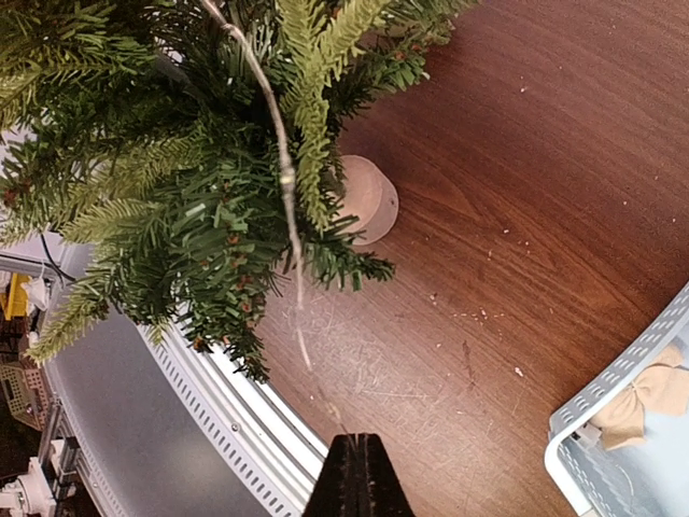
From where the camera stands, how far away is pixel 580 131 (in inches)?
11.34

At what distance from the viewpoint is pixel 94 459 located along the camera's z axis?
20.41 inches

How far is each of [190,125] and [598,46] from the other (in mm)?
403

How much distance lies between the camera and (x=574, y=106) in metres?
0.293

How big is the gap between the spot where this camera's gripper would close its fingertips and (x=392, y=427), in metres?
0.253

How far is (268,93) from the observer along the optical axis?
153 mm

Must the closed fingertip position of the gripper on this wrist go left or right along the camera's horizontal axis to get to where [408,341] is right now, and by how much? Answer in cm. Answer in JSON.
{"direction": "right", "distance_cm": 5.2}

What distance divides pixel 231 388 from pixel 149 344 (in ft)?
0.579

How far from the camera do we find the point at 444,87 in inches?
13.96

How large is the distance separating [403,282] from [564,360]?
165 mm

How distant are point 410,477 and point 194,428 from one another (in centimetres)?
28.7

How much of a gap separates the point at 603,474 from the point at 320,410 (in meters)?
0.282

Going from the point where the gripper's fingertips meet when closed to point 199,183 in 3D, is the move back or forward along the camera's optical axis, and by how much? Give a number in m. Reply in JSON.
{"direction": "forward", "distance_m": 0.031}

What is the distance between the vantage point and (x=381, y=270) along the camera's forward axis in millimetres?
127

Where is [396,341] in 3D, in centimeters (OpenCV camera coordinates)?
(4.4, 8.0, 33.2)

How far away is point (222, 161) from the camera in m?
0.125

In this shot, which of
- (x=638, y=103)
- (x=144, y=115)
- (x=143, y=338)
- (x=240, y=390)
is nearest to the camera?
(x=144, y=115)

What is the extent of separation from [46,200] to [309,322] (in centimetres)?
27.8

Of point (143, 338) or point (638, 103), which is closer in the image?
point (638, 103)

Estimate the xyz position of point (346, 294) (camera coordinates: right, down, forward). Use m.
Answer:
(-0.004, 0.039, 0.361)

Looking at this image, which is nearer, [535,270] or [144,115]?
[144,115]

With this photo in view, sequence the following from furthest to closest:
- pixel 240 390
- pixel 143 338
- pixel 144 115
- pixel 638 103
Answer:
pixel 143 338 > pixel 240 390 > pixel 638 103 > pixel 144 115

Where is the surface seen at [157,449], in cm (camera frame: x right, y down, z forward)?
(-28.6, 28.9, 44.0)

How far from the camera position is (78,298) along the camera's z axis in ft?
0.480

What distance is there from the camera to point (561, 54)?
0.997 ft

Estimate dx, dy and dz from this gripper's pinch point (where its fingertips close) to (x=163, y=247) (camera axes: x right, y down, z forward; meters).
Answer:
(-0.092, -0.059, 0.070)
